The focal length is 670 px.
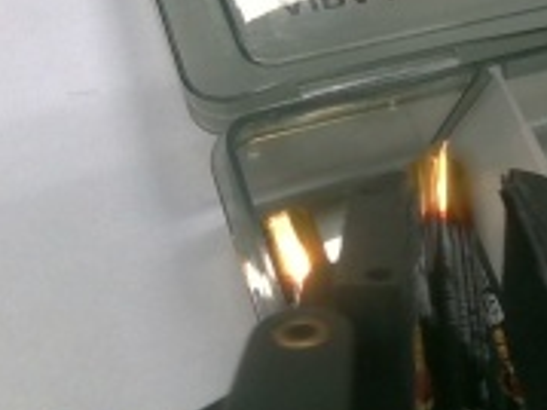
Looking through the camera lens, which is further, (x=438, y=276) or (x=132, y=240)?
(x=132, y=240)

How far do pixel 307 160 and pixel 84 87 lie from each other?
51 mm

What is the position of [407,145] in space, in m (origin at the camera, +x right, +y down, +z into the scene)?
(0.030, -0.013, 0.146)

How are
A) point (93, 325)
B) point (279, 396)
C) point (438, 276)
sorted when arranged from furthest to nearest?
point (93, 325)
point (438, 276)
point (279, 396)

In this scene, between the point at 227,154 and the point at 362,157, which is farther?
the point at 362,157

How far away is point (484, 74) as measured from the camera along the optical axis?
0.114 metres

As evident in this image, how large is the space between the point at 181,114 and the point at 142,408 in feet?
0.202

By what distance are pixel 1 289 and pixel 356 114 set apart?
76 mm

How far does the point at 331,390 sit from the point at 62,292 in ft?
0.292

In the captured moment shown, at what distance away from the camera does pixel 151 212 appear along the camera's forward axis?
144 millimetres

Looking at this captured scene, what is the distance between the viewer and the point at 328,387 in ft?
0.204

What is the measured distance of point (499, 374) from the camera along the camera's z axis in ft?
0.283

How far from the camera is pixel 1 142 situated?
0.483 feet

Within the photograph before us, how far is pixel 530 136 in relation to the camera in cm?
10.8

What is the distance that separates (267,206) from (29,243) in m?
0.047

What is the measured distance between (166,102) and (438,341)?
0.291 ft

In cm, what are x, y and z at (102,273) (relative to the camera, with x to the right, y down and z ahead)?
(-3.3, 1.3, 14.0)

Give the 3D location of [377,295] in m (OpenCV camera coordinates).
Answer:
(0.011, 0.010, 0.072)

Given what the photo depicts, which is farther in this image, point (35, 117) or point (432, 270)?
point (35, 117)

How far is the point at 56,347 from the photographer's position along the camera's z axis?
13.5 centimetres

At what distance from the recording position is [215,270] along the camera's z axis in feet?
0.463

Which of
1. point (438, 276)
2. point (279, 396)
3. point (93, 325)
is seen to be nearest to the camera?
point (279, 396)

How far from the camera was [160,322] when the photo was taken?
13.7 centimetres
